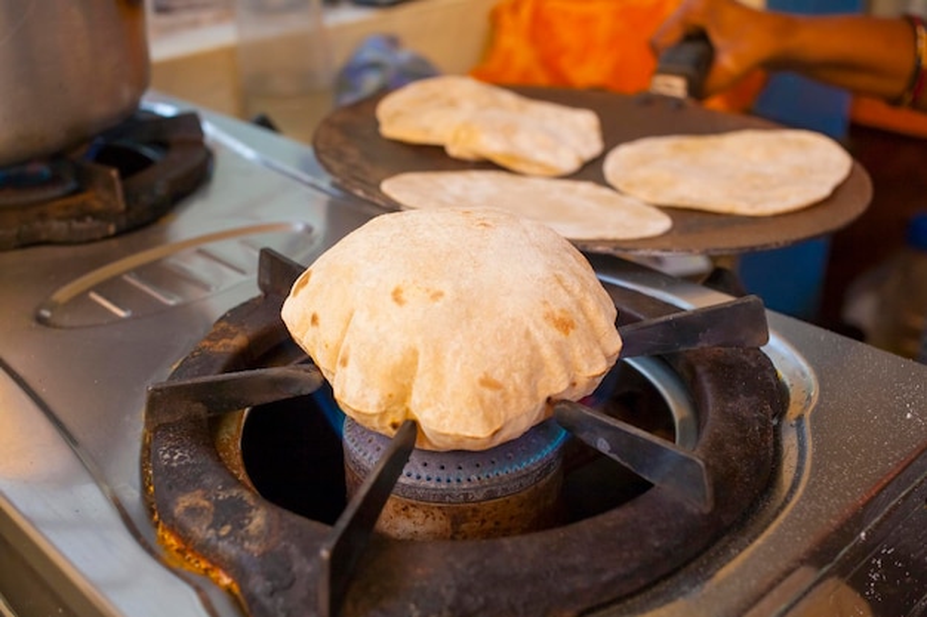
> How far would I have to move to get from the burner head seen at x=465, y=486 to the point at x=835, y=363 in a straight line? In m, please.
0.207
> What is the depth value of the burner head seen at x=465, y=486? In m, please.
0.601
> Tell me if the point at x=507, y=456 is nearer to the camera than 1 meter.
yes
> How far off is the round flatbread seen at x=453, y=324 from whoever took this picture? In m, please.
0.578
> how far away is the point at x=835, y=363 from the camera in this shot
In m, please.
0.681
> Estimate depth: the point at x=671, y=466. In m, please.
0.571
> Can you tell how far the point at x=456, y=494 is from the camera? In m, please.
0.601
